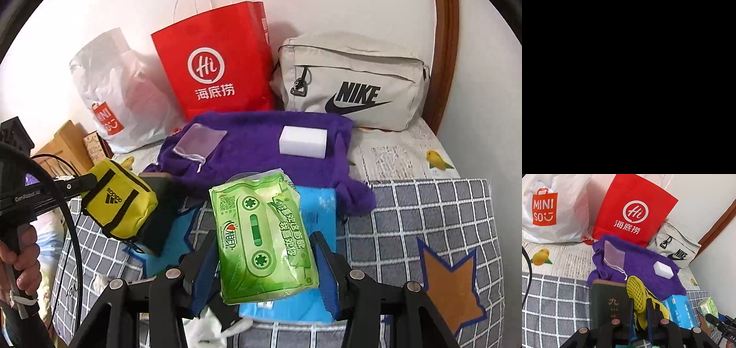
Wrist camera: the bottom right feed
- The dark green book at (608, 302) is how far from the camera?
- 185 mm
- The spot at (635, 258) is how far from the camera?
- 411 mm
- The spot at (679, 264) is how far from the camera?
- 532 mm
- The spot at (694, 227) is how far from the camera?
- 587 mm
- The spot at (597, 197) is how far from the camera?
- 381 mm
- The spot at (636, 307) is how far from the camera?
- 108 mm
